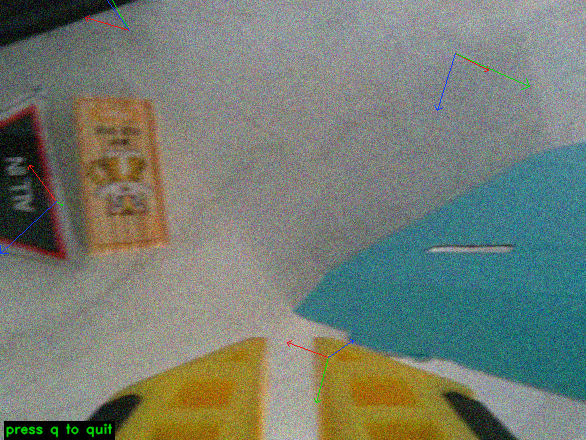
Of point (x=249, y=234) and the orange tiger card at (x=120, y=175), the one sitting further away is point (x=249, y=234).
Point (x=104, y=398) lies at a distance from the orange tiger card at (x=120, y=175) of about 8.7 cm.
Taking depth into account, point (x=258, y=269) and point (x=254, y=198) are 3.5 cm apart.
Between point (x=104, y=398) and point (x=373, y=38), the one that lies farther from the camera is point (x=373, y=38).
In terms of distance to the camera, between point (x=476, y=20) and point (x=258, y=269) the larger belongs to point (x=476, y=20).
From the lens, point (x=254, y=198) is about 17.9 cm away.
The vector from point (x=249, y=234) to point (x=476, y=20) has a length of 27.0 cm.
